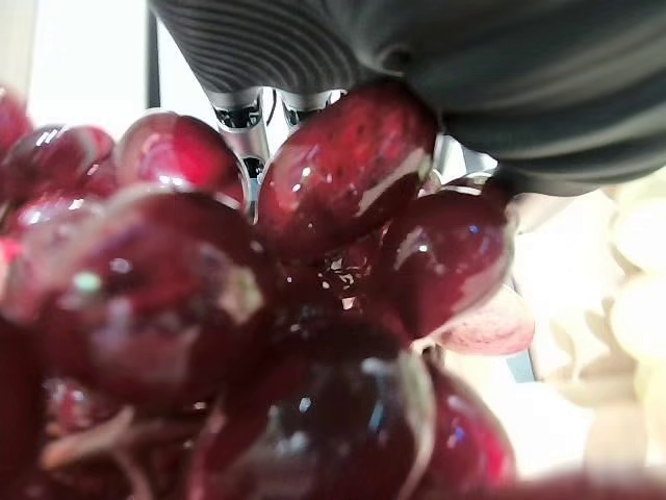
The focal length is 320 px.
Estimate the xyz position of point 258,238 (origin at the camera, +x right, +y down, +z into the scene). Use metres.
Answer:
(-0.018, -0.007, 0.072)

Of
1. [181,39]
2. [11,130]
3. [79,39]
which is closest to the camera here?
[181,39]

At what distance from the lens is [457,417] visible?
0.072m

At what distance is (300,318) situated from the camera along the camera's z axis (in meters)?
0.072

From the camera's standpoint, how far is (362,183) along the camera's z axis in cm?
7.0

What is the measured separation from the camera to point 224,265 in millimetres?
61

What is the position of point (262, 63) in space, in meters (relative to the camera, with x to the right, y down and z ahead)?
(-0.017, -0.046, 0.073)

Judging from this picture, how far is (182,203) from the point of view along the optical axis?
0.210 ft

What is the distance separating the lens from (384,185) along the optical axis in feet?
0.232

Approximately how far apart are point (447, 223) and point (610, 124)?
0.099ft

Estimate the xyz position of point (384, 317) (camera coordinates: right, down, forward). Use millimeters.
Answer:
(11, 11, 79)

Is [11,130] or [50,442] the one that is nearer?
[50,442]

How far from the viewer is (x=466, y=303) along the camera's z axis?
2.98 inches

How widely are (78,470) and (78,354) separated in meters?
0.020

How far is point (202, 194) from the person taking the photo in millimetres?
69

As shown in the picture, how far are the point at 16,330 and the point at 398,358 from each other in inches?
2.82

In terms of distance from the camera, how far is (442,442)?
0.069 metres

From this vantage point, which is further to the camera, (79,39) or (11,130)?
(79,39)

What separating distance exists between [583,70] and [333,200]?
1.80 inches

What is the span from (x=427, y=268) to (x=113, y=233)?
0.204 ft

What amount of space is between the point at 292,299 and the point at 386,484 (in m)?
0.040

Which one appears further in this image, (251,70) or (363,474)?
(251,70)

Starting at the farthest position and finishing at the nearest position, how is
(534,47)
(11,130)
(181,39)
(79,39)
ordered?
(79,39) > (11,130) > (181,39) > (534,47)
